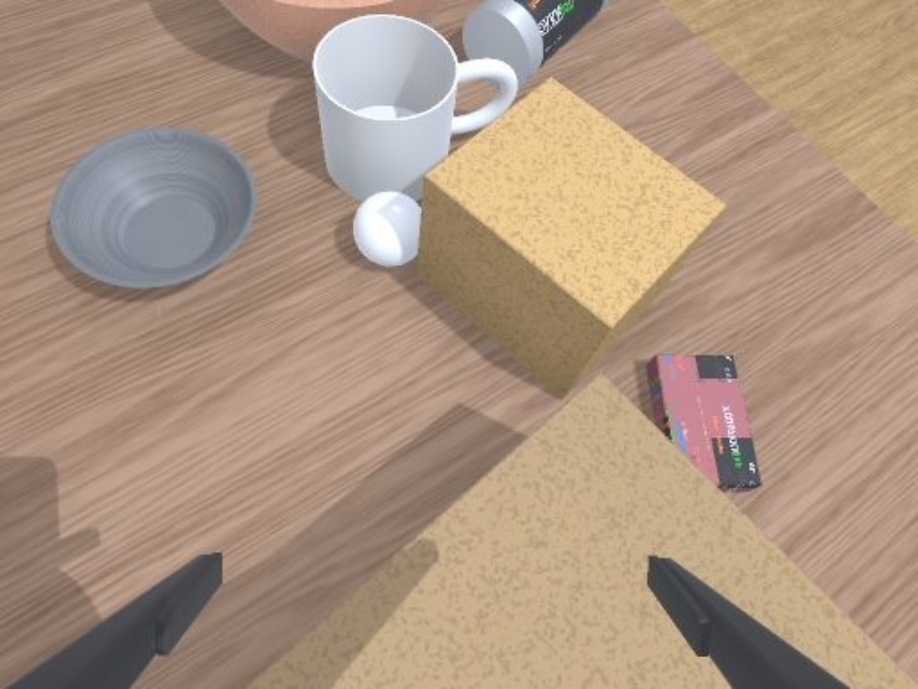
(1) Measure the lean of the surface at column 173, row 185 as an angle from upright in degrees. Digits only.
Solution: 47
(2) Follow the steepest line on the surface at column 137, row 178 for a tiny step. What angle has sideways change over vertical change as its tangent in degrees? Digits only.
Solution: 46
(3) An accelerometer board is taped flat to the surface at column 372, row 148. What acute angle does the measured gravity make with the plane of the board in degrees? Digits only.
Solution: 0
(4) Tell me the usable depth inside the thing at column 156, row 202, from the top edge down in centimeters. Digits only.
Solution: 2.6
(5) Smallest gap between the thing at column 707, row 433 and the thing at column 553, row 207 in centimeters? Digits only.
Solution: 2.0
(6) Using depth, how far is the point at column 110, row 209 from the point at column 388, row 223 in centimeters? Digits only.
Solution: 15.3
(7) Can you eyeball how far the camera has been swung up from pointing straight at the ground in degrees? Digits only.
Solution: 26
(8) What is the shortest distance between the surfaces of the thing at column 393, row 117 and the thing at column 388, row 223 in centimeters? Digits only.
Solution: 1.0
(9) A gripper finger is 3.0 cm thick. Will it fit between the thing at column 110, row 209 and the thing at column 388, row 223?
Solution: yes
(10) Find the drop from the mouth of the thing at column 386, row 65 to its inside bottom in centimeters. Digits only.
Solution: 6.4
